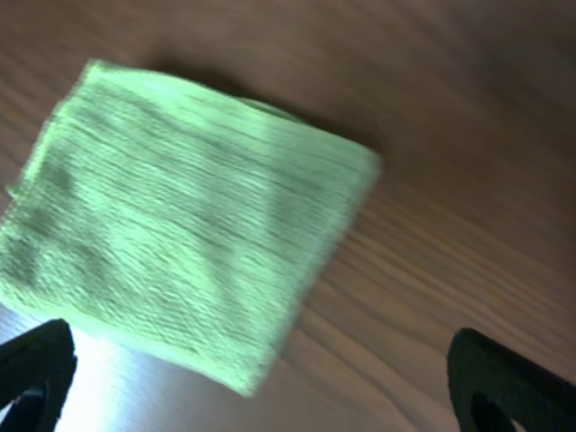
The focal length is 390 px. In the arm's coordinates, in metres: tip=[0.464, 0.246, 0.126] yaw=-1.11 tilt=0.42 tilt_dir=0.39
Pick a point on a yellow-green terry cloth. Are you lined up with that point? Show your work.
Yellow-green terry cloth: at (174, 222)
Where the gripper would land: (251, 285)
Error right in the picture ~ -0.036 m
Error up in the picture ~ 0.030 m
Picture right, in the arm's axes = (cos(yaw), sin(yaw)) = (cos(-1.11), sin(-1.11)) = (0.445, -0.896)
Picture up, in the arm's axes = (-sin(yaw), cos(yaw)) = (0.896, 0.445)
Move = error right * picture right + error up * picture up = -0.036 * (0.445, -0.896) + 0.030 * (0.896, 0.445) = (0.011, 0.046) m
Goal = tip + move = (0.464, 0.246) + (0.011, 0.046) = (0.475, 0.292) m
Distance to move = sqrt(0.011**2 + 0.046**2) = 0.047 m
Lined up (within 0.02 m)? 0.047 >= 0.02, so no
